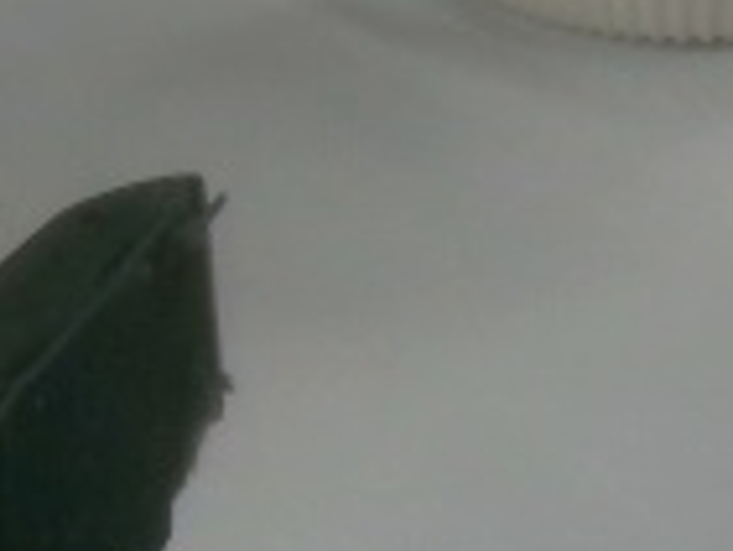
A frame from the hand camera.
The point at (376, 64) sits 33.5 cm from the camera.
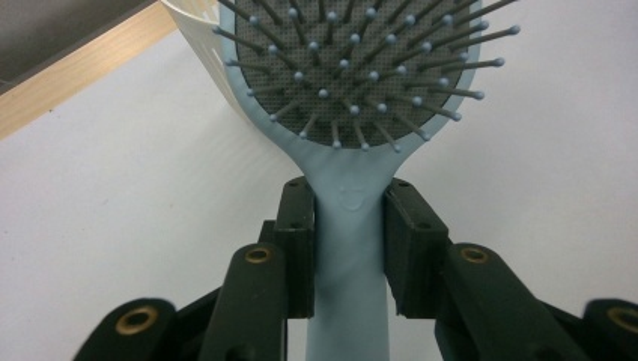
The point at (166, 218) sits 22.3 cm from the camera.
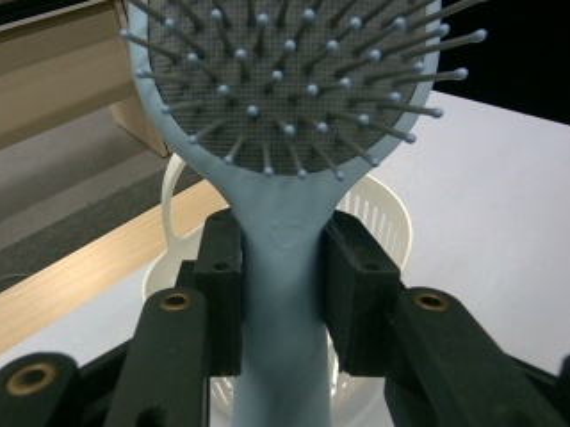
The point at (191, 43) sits 7.6 cm from the camera.
